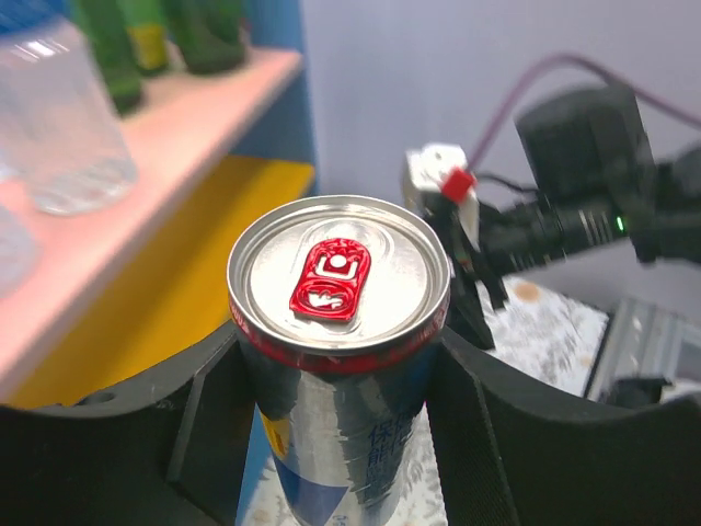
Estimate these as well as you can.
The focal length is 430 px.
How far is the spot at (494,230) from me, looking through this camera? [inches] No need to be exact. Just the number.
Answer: 14
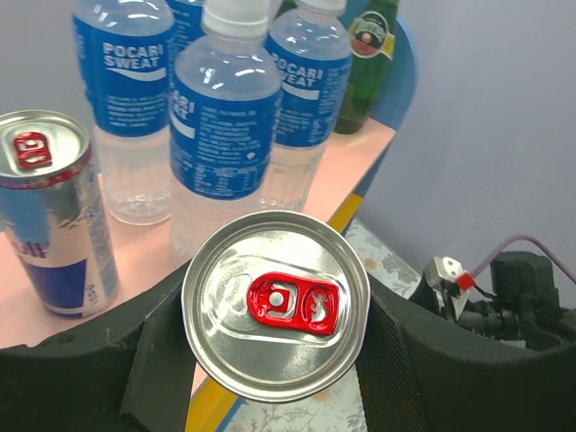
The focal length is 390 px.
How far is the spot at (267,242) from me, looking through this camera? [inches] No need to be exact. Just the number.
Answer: 4
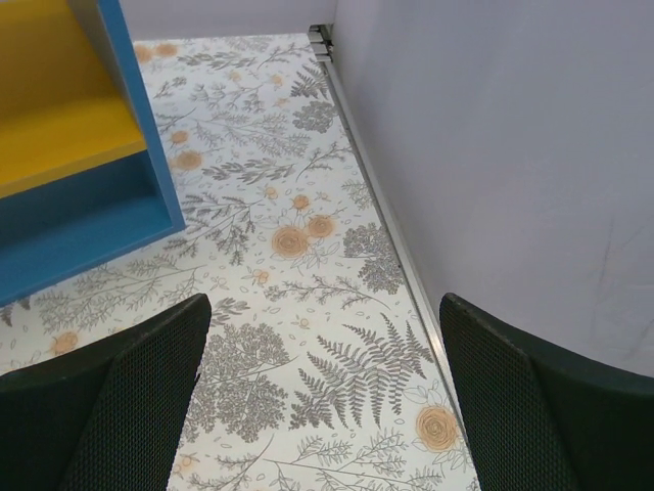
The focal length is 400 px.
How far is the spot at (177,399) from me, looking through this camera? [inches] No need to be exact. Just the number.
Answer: 5
